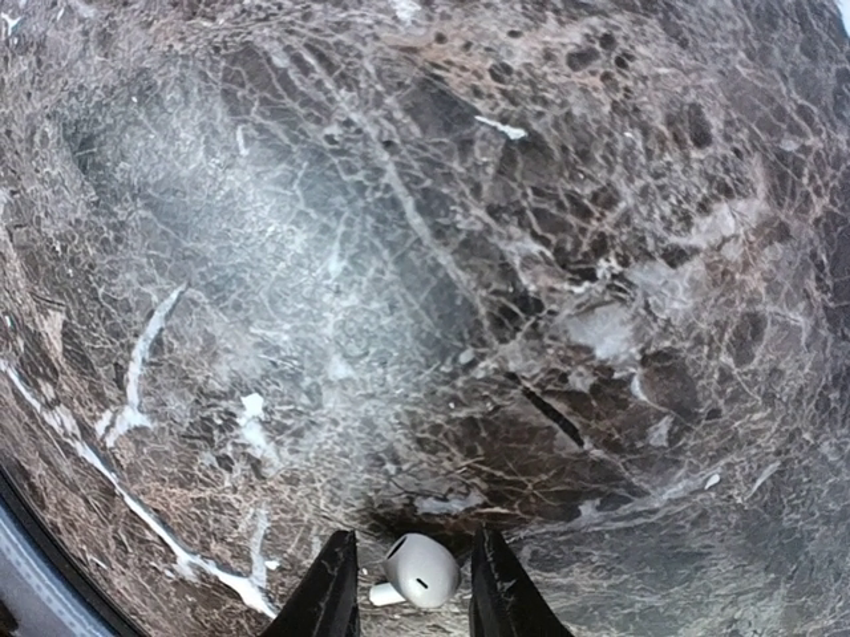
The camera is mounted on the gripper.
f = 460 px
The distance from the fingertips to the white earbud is 6 millimeters.
